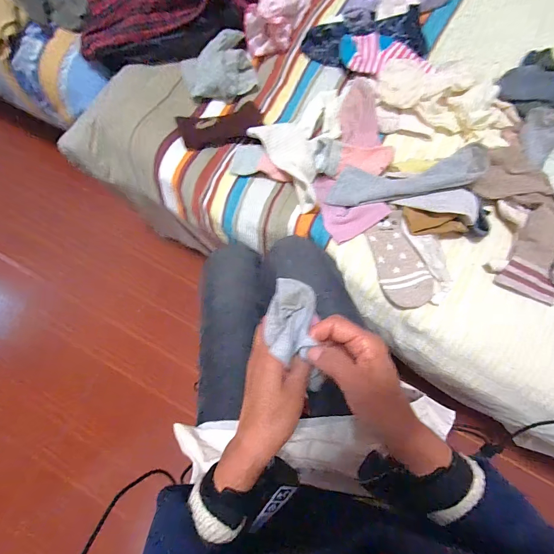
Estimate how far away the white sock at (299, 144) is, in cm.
48.3
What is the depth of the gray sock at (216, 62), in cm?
52.9
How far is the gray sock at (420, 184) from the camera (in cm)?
46.6
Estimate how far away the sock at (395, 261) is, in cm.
46.7
